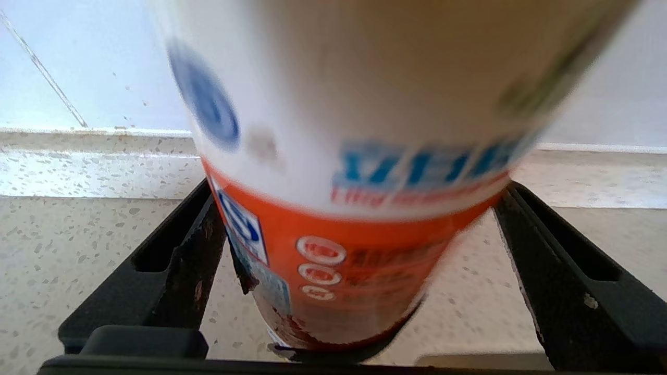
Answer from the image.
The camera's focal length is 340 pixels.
closest to cam between the point at 614,104 and the point at 539,222?
A) the point at 614,104 B) the point at 539,222
Answer: B)
What's the z-distance of the point at 557,326 from the camera?
A) 6.1 centimetres B) 11.3 centimetres
Answer: A)
What depth does the camera see the point at 437,341 at?
A) 5.3 centimetres B) 9.8 centimetres C) 17.9 centimetres D) 2.9 centimetres
Answer: C)
depth from camera for the point at 127,36
A) 8.7 centimetres B) 3.2 centimetres C) 5.3 centimetres D) 14.2 centimetres
Answer: D)
